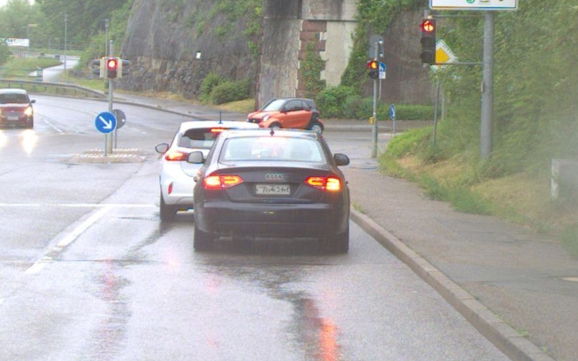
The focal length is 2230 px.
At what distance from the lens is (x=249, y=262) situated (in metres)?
24.6

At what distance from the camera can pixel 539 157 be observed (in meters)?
39.4

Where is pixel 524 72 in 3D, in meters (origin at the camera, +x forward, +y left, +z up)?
(43.58, -4.59, 2.10)

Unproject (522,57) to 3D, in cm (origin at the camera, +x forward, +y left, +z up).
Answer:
(4407, -462, 240)

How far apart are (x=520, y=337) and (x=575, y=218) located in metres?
14.6

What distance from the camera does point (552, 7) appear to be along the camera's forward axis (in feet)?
139

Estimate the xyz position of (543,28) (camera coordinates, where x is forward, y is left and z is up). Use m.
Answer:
(42.95, -4.88, 2.90)

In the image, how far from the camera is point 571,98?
36.4m

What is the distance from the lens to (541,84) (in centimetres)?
3920

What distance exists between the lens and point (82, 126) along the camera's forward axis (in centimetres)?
6008

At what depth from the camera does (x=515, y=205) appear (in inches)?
1323

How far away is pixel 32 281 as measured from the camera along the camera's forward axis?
20533 mm

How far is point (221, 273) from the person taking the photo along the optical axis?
71.8 ft
